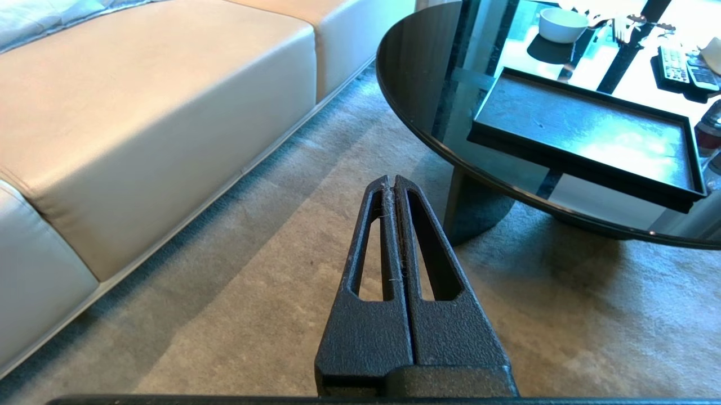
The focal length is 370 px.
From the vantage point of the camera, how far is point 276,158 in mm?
1284

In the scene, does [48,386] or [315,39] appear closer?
[48,386]

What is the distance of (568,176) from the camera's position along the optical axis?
59.1 cm

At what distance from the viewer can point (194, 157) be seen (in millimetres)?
808

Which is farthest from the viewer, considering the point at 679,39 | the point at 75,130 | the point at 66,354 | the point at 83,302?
the point at 679,39

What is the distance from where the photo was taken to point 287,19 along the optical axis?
1.04 m

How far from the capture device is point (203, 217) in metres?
1.07

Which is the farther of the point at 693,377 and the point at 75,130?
the point at 693,377

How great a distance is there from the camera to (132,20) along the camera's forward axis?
0.92m

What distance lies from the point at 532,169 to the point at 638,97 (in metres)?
0.40

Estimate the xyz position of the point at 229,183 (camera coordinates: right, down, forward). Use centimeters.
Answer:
(-34.4, -7.2, 97.7)

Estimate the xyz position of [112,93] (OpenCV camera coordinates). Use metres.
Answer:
(-0.476, -0.227, 0.709)

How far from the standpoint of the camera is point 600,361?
836 mm

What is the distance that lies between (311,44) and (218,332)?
81.2cm

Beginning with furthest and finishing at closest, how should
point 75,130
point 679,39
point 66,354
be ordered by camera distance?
point 679,39, point 66,354, point 75,130

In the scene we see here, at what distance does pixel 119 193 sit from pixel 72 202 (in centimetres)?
7.8

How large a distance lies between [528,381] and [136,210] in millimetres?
888

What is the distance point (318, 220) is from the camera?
3.600 feet

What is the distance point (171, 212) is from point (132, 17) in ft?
1.75

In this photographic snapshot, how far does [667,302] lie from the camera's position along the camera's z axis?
0.94 meters

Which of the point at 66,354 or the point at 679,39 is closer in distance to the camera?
the point at 66,354

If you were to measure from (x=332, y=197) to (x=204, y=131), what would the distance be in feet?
1.52

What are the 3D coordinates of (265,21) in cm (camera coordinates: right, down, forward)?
(-26.1, -52.5, 101.9)
